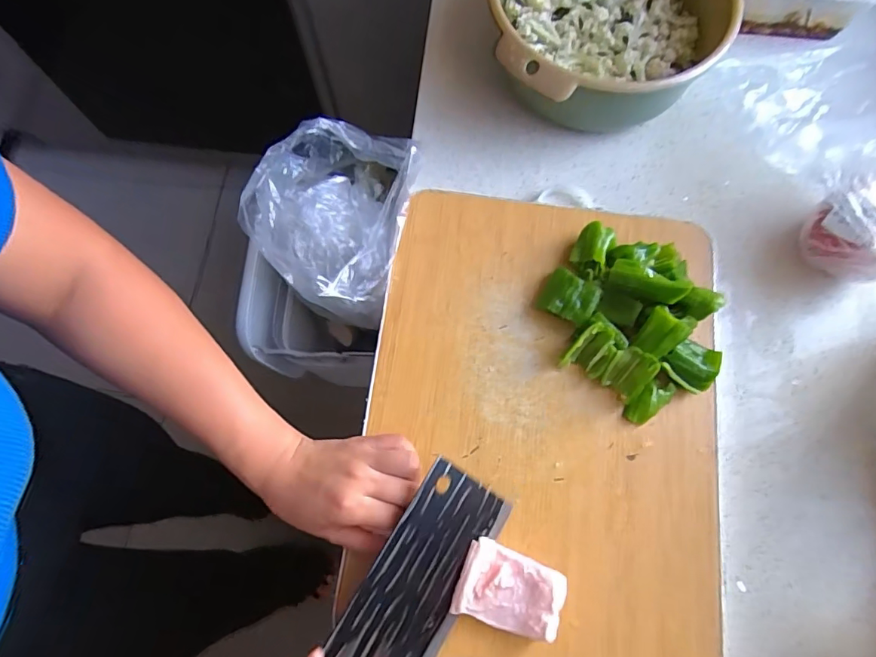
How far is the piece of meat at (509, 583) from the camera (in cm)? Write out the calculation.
Opposite edges: (460, 573), (563, 607)
Physical span: about 8.1 cm
Apparent span = sqrt((563 - 460)^2 + (607 - 573)^2) = 108 px
Focal length: about 490 px
Depth = focal length * physical span / apparent span = 490 * 8.1 / 108 = 36.8 cm
